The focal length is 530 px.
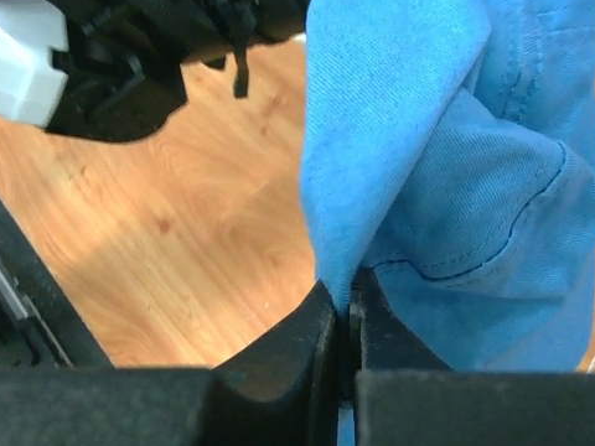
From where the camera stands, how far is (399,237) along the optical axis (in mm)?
137

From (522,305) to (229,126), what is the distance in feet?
1.570

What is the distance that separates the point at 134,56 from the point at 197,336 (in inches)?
11.17

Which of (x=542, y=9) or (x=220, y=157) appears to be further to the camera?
(x=220, y=157)

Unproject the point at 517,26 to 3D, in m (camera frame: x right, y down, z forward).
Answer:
(0.059, -0.053, 0.134)

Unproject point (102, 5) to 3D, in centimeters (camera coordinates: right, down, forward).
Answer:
(-9.5, -10.8, 27.6)

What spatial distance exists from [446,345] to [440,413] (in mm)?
125

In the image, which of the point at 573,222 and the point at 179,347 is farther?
the point at 179,347

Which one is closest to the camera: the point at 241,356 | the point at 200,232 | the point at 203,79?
the point at 241,356

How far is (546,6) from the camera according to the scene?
136 mm

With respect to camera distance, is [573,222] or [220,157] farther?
[220,157]

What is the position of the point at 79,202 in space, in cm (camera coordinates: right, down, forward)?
(-22.9, -2.2, 60.6)

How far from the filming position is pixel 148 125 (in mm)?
344

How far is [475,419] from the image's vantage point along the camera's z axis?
3.1 centimetres

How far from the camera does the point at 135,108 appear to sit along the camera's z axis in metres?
0.328

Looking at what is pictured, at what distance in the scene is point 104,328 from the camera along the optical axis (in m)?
0.539

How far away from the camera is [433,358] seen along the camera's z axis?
80 mm

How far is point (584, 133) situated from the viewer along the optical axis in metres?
0.150

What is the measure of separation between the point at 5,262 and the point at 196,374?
0.649m

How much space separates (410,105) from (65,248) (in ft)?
1.787

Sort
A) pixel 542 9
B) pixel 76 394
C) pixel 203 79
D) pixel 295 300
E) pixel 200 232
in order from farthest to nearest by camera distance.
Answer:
pixel 203 79 → pixel 200 232 → pixel 295 300 → pixel 542 9 → pixel 76 394

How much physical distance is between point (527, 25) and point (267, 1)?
0.165 m

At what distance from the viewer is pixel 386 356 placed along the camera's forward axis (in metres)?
0.084
